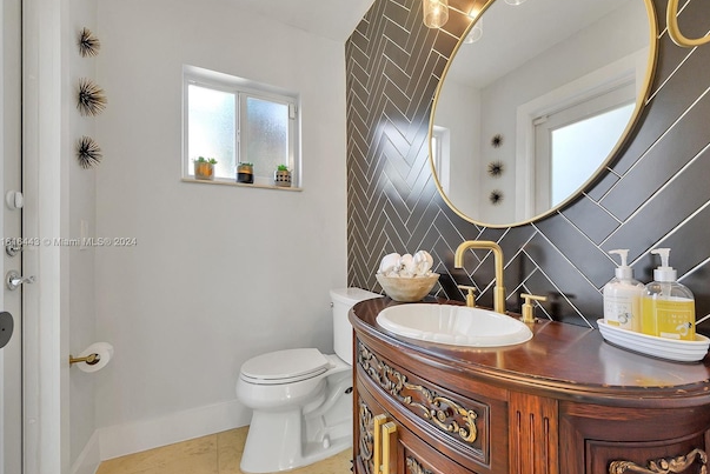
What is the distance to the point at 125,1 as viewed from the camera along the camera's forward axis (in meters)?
1.65

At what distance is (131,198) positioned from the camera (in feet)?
5.36

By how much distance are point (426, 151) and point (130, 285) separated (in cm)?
164

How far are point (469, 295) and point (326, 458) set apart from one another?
1160 millimetres

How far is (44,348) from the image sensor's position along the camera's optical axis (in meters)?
1.11

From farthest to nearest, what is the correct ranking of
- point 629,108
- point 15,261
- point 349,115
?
1. point 349,115
2. point 15,261
3. point 629,108

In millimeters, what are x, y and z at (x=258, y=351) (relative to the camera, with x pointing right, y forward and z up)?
(-584, 1879, -696)

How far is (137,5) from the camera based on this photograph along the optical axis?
1676 mm

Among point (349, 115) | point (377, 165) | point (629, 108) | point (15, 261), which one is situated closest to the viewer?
point (629, 108)

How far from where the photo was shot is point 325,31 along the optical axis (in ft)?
6.79

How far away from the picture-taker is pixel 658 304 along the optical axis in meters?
0.59

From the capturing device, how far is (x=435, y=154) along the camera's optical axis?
137 cm

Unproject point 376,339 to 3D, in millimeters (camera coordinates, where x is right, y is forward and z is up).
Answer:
(57, 812, -272)

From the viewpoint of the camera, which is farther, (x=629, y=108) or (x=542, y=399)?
(x=629, y=108)

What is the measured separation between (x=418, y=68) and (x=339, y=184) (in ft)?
2.91

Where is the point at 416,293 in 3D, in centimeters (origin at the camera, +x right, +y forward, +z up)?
(23, 115, -21)

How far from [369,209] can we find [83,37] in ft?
4.95

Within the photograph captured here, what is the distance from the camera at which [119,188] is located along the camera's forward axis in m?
1.61

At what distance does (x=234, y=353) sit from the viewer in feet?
5.99

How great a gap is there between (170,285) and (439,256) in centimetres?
143

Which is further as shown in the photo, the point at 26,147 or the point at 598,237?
the point at 26,147

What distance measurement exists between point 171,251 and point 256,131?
2.99ft
